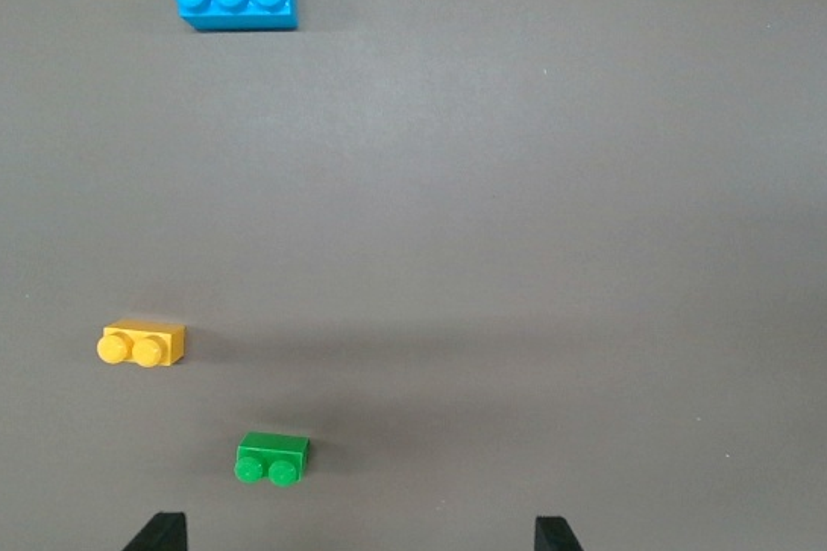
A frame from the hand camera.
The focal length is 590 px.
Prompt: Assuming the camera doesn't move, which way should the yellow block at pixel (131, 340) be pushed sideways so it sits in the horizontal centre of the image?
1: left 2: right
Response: 2

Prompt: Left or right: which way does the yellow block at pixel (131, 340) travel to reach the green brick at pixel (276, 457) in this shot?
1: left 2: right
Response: 2

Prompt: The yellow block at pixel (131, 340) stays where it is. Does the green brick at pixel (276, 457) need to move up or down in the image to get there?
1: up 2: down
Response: 1

